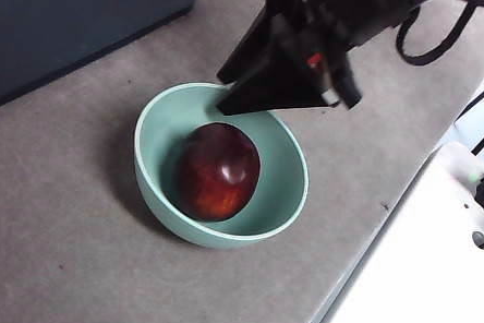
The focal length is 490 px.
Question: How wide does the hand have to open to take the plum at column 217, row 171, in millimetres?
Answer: 52

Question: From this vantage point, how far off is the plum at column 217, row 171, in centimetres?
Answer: 31.5

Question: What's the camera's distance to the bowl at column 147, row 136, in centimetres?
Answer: 33.4

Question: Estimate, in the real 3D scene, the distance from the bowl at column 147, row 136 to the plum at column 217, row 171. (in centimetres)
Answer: 5.8

